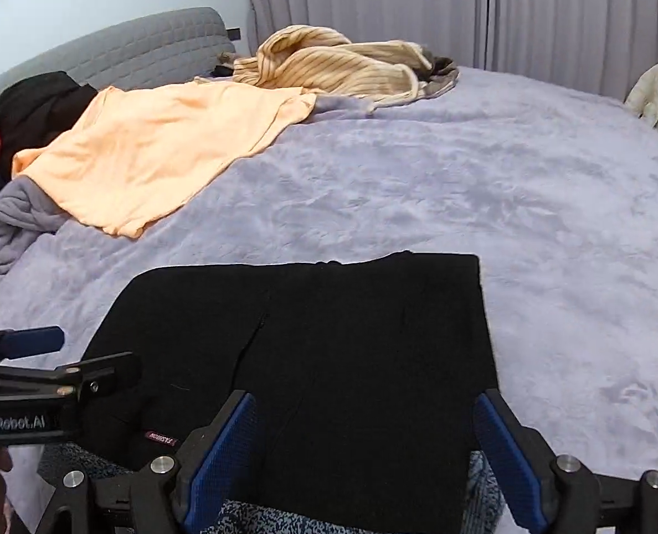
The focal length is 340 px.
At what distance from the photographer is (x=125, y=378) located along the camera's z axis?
0.142 meters

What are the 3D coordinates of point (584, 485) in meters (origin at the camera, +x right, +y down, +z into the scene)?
(0.059, 0.050, 0.050)

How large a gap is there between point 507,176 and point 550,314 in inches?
9.23

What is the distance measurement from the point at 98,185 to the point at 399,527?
692 millimetres

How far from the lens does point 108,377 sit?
0.425ft

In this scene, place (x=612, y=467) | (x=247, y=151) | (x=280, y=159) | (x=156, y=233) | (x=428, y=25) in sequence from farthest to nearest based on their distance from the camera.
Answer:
(x=428, y=25)
(x=247, y=151)
(x=280, y=159)
(x=156, y=233)
(x=612, y=467)

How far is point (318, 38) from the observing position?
30.72 inches

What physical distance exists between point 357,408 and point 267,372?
0.175ft

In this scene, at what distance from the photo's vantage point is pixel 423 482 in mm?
110

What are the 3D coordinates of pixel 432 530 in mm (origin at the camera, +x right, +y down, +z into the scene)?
(36, 95, 91)

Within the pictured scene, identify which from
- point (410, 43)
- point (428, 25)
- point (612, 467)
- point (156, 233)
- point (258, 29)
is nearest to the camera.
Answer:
point (612, 467)

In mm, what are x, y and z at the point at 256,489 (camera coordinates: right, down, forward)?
(-34, 95, 122)

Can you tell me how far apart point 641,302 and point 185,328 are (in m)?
0.370

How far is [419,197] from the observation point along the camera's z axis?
0.376 m

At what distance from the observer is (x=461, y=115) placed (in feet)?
2.011

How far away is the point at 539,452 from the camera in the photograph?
6.6 centimetres

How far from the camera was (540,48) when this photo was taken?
1.211 meters

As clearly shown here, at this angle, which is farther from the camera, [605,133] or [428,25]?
[428,25]

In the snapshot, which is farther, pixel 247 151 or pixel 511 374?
pixel 247 151

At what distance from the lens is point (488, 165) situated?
1.348 feet

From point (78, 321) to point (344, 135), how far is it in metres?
0.459

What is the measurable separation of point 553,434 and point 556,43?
1879mm

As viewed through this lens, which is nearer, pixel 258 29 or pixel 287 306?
pixel 287 306
